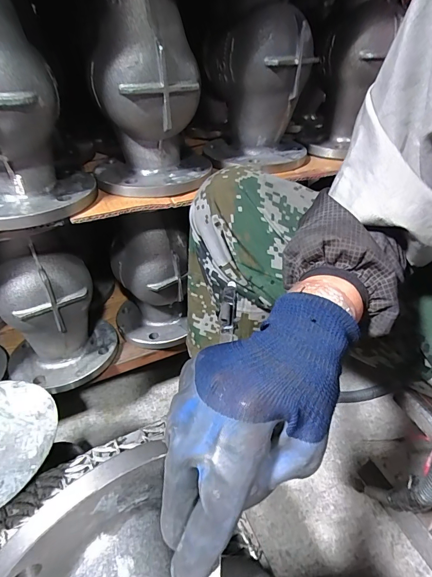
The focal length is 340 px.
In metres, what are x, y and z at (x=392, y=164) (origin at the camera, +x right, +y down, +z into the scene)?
(0.126, -0.089, 0.238)

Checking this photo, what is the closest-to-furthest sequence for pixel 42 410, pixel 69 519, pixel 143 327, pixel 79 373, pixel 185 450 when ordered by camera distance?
pixel 185 450 < pixel 69 519 < pixel 42 410 < pixel 79 373 < pixel 143 327

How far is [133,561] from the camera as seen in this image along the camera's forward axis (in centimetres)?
22.7

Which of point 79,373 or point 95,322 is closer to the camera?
point 79,373

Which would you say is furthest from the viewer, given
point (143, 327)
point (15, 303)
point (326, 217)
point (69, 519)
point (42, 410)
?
point (143, 327)

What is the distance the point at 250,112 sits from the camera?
19.35 inches

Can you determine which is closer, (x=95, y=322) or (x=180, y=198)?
(x=180, y=198)

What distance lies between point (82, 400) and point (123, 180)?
0.456 meters

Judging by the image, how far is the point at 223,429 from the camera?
181mm

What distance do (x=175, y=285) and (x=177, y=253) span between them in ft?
0.177

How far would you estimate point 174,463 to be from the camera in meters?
0.193

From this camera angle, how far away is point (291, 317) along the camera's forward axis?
0.236 metres

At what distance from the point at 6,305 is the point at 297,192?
1.304 feet

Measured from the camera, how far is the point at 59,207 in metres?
0.400

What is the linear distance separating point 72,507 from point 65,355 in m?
0.390

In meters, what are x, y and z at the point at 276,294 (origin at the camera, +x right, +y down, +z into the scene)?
(0.069, 0.007, 0.393)

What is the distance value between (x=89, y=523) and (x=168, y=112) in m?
0.404

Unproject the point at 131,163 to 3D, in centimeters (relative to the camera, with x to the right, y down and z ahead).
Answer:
(-12.0, -17.8, 48.5)

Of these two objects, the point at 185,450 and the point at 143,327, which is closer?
the point at 185,450

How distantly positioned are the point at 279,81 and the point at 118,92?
21.7 cm

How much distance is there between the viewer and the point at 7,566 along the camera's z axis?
0.655 feet

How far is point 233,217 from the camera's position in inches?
14.99

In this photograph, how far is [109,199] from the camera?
45.2 cm
